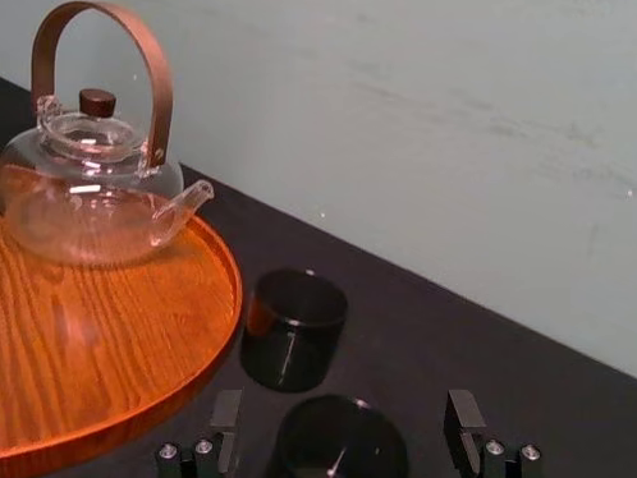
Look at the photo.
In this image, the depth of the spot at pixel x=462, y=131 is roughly 48 centimetres.
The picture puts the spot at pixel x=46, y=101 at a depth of 41 centimetres.
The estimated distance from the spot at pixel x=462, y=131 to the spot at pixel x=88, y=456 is 40 centimetres.
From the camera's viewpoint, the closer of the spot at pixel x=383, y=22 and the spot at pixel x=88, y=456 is the spot at pixel x=88, y=456.
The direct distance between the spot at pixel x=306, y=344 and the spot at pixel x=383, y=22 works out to 33 centimetres.
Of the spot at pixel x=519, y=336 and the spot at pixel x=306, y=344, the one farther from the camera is the spot at pixel x=519, y=336.
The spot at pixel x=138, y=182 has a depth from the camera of 39 centimetres.
